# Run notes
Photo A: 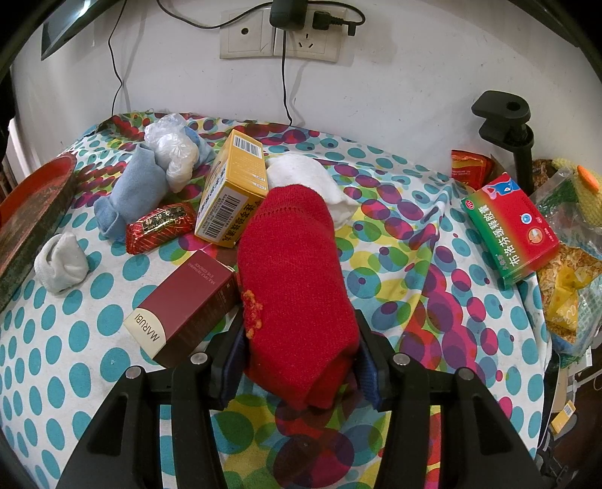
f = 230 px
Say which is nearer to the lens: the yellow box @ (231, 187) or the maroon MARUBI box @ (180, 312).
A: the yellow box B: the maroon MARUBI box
B
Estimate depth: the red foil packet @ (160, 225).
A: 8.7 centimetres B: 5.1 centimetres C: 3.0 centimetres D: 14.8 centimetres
D
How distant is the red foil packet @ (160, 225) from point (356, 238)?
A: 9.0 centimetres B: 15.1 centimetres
B
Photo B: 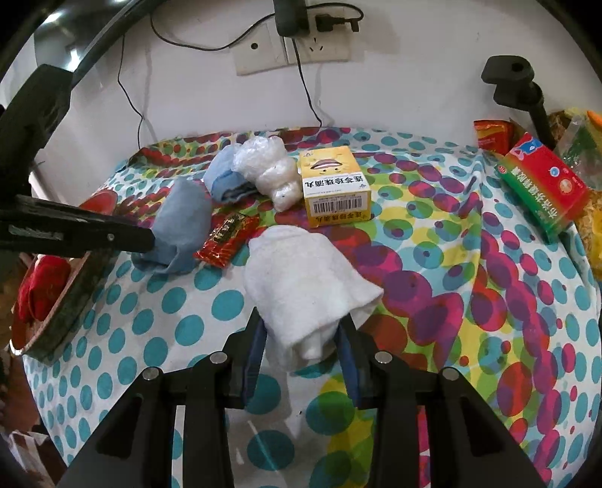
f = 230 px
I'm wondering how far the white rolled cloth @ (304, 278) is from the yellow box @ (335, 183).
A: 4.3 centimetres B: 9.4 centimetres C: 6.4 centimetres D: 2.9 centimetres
B
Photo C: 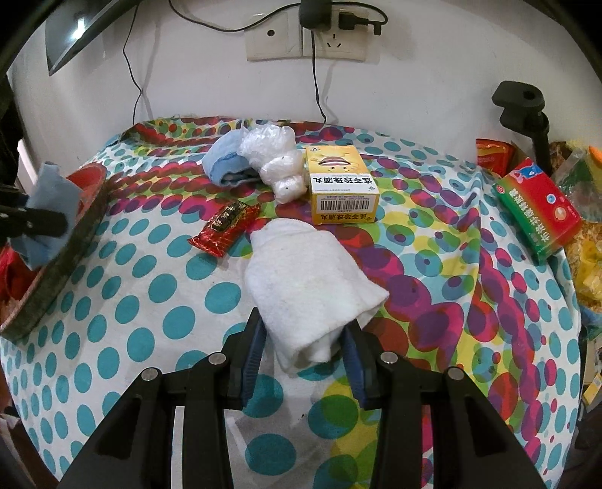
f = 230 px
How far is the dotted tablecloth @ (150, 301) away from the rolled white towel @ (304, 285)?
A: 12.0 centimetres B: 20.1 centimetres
A
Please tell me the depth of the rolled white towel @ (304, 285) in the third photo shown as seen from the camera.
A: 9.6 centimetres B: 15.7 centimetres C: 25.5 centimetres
A
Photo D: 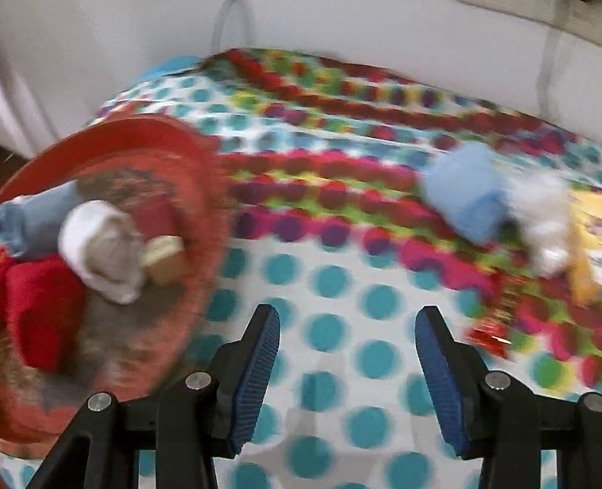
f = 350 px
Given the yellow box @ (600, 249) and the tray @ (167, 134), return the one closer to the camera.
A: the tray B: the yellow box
B
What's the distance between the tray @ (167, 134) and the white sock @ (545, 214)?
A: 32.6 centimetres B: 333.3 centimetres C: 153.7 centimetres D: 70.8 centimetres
A
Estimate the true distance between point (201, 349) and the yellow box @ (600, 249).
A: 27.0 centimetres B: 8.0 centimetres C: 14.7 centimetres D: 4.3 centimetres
A
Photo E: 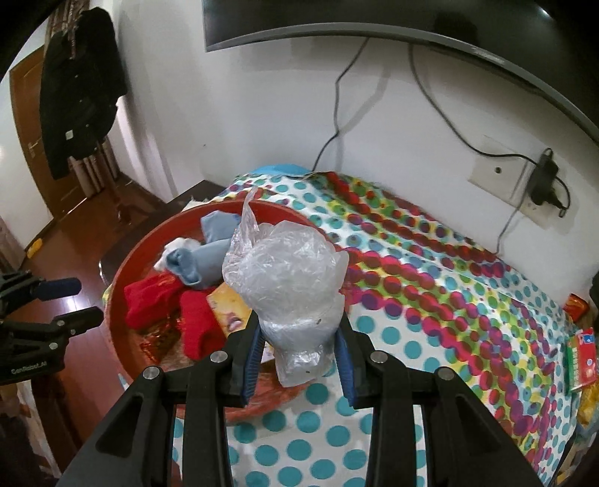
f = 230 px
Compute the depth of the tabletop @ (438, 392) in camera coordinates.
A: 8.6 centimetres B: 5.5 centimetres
B
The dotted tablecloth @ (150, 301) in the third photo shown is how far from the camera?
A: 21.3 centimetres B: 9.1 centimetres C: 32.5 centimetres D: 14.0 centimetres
D
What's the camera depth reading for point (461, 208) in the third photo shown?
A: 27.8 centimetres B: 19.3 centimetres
B
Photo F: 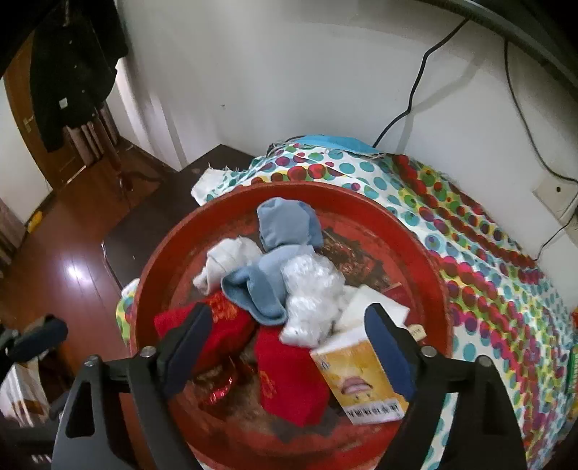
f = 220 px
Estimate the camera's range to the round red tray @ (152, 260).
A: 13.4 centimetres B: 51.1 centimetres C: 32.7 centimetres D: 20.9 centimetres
D
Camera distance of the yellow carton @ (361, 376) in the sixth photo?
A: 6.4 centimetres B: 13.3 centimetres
B
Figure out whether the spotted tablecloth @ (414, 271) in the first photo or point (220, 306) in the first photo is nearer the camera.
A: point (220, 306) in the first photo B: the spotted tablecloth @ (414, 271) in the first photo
A
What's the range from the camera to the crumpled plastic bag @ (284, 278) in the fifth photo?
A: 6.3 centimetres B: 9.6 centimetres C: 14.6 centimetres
B
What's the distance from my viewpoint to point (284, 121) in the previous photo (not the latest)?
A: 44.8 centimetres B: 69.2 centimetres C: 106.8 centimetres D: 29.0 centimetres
A
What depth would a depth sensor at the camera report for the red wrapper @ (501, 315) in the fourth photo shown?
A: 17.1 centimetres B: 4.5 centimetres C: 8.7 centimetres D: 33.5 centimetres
A
